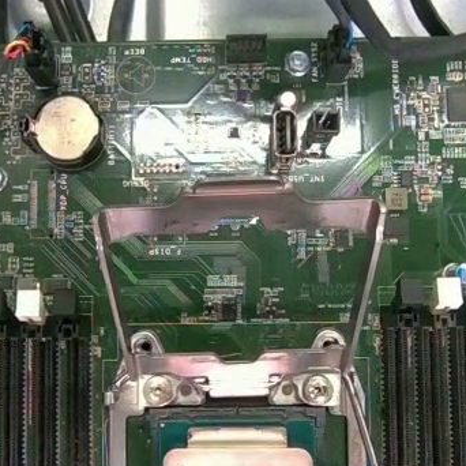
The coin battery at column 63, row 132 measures 2.3 cm across.
